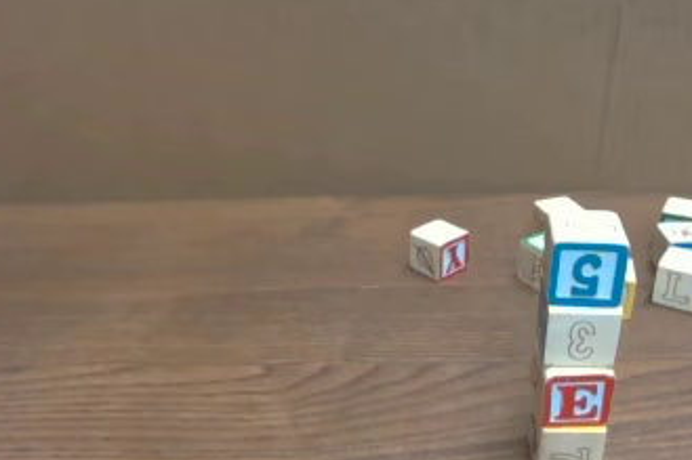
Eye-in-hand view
If you cropped inward from the right edge of this photo, which would be cut off first, the white cube seen at (688, 211) or the J-marked cube seen at (442, 251)? Return JSON.

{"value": "the white cube"}

With x increasing rightward in the image, would sorting the list [the J-marked cube seen at (442, 251), the white cube seen at (688, 211)] by descending x leave it unchanged? Return JSON.

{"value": "no"}

